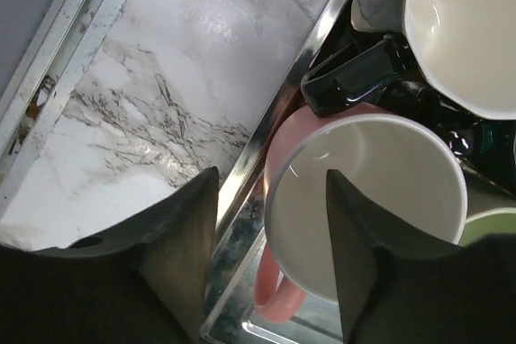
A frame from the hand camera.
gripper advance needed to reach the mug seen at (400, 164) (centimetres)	2
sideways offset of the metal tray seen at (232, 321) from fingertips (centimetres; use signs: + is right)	-4
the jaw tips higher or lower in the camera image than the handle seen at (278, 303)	higher
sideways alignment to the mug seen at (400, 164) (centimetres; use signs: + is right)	6
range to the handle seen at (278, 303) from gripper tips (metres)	0.06
